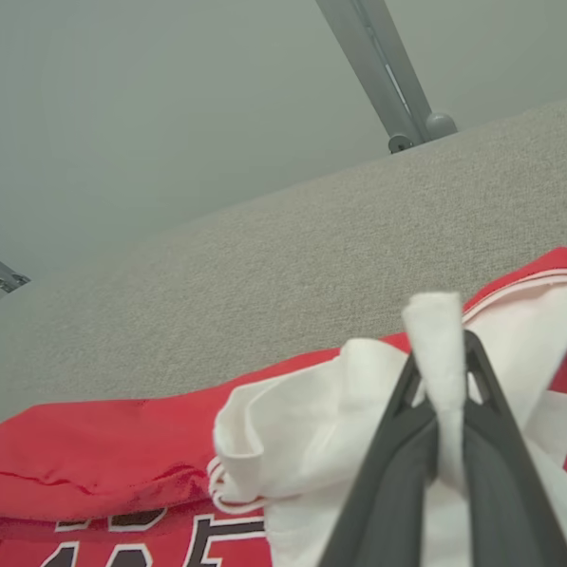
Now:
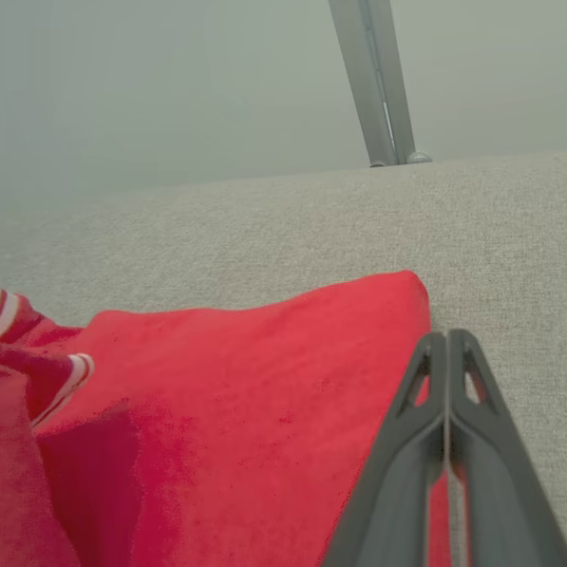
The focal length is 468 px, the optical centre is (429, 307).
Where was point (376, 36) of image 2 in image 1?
[359, 2]
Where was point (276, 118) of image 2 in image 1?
[286, 113]
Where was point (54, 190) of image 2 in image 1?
[116, 226]
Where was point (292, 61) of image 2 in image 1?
[283, 52]
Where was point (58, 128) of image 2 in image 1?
[101, 171]
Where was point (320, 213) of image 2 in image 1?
[313, 238]
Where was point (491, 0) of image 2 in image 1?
out of view
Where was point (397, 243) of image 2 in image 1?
[384, 266]
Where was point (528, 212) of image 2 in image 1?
[520, 202]
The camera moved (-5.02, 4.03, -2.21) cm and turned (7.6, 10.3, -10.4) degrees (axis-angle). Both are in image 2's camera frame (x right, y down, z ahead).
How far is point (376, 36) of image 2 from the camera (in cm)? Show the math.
In image 1: (359, 2)
Lens distortion: too large to triangulate
Depth by eye ≈ 55.4 cm
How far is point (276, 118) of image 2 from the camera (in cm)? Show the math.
In image 1: (286, 113)
Lens distortion: small
Corrected for the turn = (286, 113) rotated by (-7.6, -10.3, 10.4) degrees = (232, 142)
Disparity in x = 232 - 276 = -44 px
Pixels from centre = 232 - 429 = -197 px
Depth = (focal length × move right - pixels from centre × move ahead) / disparity = (468 × (-5.02) - (-197) × (-2.21)) / (-44) = (-2349.36 - 435.37) / (-44) = -2784.73 / (-44) = 63.3 cm
